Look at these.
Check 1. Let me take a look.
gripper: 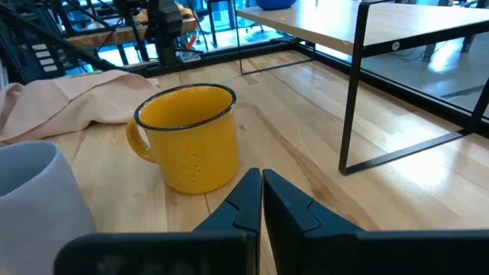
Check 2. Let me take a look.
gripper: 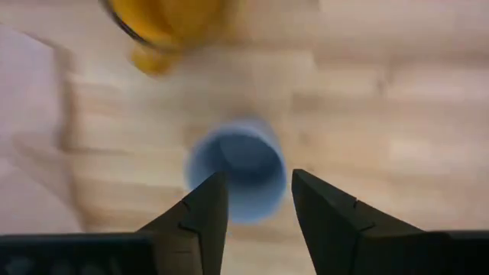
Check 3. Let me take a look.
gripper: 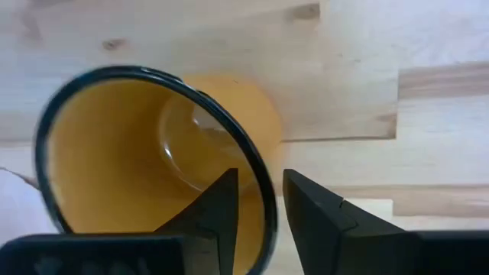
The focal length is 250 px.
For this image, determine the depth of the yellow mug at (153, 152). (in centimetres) 18.5
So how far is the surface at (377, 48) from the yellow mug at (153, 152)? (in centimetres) 16.8
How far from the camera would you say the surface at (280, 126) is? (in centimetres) 18.1
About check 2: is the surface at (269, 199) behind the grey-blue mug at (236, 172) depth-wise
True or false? false
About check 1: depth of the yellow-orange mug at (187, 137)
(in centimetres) 24.1
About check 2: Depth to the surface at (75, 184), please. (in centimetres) 35.3
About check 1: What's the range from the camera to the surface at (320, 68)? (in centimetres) 61.1
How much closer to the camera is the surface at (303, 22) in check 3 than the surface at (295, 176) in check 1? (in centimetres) 14.6
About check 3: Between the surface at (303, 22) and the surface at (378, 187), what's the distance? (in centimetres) 12.5
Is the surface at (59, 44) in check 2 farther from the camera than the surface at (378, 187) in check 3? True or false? true
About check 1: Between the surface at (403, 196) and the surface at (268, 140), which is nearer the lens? surface at (403, 196)
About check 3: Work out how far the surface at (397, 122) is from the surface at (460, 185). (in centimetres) 6.0
